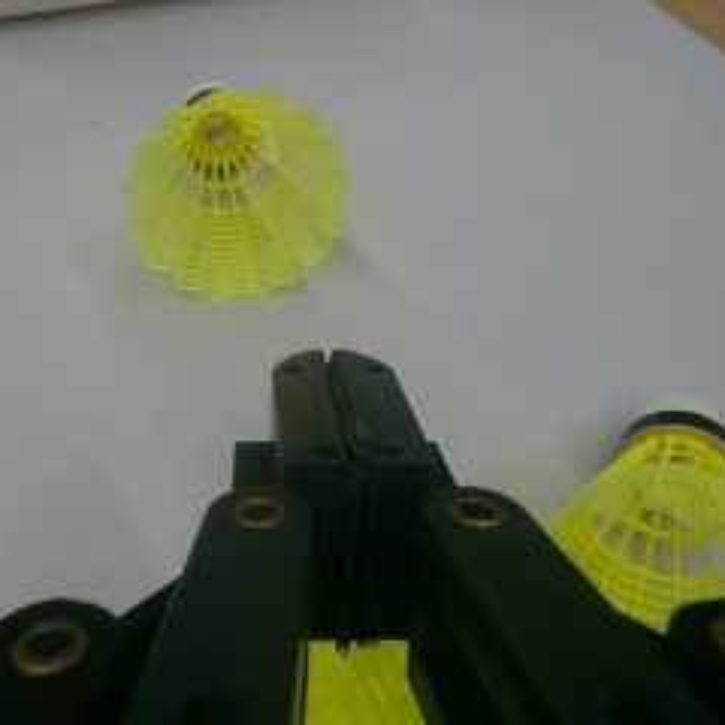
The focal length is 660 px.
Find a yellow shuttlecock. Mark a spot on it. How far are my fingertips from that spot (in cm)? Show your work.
Where the fingertips would meet: at (321, 413), depth: about 11.2 cm
Yellow shuttlecock: at (237, 185), depth: about 21.4 cm
Forward = object depth - fingertip depth = 21.4 - 11.2 = 10.2 cm
Right of the fingertips: about -1.9 cm
Down from the fingertips: about -6.7 cm
Distance = sqrt(forward^2 + right^2 + down^2) = sqrt(10.2^2 + (-1.9)^2 + (-6.7)^2) = 12.4 cm
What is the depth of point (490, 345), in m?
0.206
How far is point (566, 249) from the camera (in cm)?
23.2
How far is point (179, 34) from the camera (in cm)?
28.6
